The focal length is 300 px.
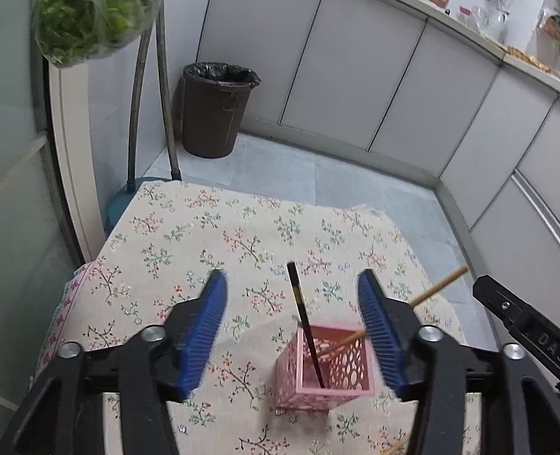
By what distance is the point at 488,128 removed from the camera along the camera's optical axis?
0.967 m

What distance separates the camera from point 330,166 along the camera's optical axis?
4.085 feet

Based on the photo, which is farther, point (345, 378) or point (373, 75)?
point (373, 75)

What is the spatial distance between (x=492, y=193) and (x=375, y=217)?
27.68 inches

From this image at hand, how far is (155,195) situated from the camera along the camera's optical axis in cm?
49.4

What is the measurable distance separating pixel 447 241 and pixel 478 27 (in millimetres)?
1126

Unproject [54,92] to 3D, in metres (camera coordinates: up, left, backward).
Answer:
(0.134, 0.240, -0.223)

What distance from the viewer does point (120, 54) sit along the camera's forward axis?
0.494 m

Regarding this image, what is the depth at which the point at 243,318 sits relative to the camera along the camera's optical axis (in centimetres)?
36.8

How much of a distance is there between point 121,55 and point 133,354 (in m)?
0.668

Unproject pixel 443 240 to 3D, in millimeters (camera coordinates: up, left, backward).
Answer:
(-65, -665, -1087)

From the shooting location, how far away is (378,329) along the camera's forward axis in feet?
0.296

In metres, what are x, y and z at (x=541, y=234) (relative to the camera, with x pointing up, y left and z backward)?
(-0.043, -0.798, -0.655)

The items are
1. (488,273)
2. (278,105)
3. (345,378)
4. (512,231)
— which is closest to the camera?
(345,378)

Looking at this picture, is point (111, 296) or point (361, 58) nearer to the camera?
point (111, 296)

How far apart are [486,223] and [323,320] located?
90.6 cm

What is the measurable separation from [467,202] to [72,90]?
4.289 ft

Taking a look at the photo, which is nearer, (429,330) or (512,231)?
(429,330)

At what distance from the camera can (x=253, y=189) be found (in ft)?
3.309

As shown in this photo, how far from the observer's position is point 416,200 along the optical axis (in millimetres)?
1243

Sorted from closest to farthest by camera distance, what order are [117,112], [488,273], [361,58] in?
[117,112]
[488,273]
[361,58]

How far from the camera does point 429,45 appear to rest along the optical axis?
0.887 metres

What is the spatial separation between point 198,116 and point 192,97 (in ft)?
0.228
